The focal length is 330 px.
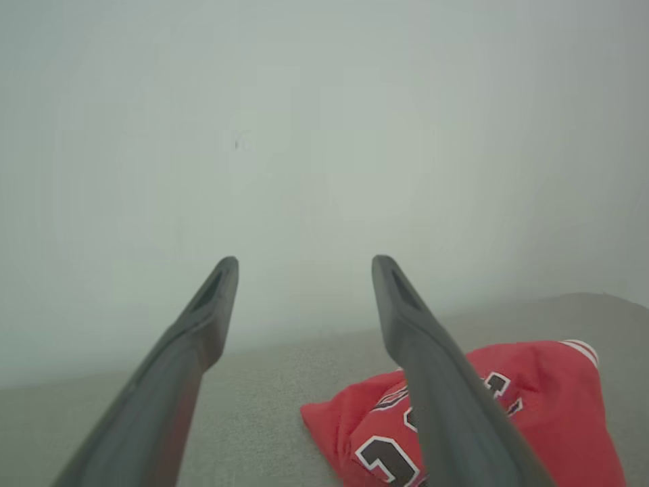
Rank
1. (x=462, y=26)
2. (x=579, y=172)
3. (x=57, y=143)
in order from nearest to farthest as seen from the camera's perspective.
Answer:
(x=57, y=143)
(x=462, y=26)
(x=579, y=172)

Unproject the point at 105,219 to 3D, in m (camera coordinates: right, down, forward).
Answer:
(-0.314, -0.035, 0.446)

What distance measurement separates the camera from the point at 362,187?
55.9 cm

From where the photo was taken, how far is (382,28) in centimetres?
49.7

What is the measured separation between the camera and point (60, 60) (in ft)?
1.27

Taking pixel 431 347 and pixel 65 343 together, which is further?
pixel 65 343

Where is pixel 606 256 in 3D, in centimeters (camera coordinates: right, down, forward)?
(65.9, 3.0, 79.6)

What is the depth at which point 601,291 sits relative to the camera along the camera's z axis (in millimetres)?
825

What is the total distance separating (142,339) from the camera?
1.659 feet

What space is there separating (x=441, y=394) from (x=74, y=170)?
52.3 cm

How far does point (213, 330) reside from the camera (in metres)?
0.08

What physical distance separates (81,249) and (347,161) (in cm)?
42.3

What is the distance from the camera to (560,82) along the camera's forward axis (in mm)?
619

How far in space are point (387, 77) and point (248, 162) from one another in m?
0.25

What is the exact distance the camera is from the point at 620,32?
624 mm

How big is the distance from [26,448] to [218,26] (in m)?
0.52

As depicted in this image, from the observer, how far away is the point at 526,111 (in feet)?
2.02

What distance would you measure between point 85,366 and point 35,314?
0.11m

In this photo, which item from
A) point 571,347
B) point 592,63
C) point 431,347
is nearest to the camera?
point 431,347

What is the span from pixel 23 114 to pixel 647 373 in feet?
2.75

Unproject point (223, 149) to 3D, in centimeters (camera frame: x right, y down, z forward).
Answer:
(-14.8, -13.7, 47.5)

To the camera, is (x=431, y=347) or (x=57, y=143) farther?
(x=57, y=143)

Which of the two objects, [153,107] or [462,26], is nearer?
[153,107]
